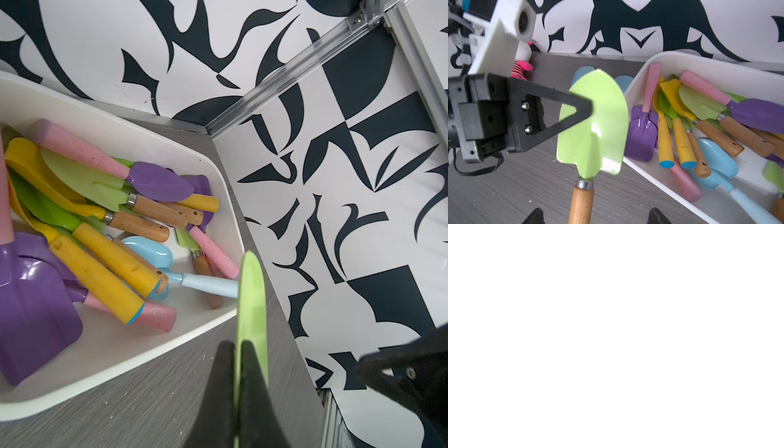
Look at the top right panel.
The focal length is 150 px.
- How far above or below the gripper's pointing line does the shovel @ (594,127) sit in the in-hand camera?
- Move 0.018 m up.
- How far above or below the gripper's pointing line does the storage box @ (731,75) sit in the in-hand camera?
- Move 0.041 m up.
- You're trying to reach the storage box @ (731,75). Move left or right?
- From what I can see, right.
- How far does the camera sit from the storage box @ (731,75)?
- I'd estimate 0.293 m.
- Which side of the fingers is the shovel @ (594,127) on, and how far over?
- 0.006 m left.
